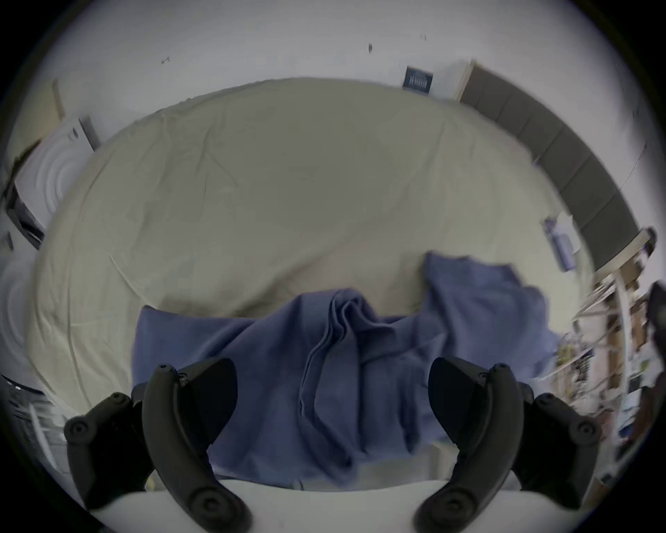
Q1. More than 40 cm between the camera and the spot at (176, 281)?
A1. No

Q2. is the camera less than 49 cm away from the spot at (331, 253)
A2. Yes

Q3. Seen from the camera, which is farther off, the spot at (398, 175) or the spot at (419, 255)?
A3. The spot at (398, 175)

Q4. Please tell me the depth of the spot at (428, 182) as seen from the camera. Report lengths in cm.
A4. Around 35.4 cm

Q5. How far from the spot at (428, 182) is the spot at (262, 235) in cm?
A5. Around 33.7 cm

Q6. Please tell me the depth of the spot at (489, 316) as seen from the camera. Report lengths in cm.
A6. Around 24.3 cm

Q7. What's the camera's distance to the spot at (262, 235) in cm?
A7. Around 23.9 cm

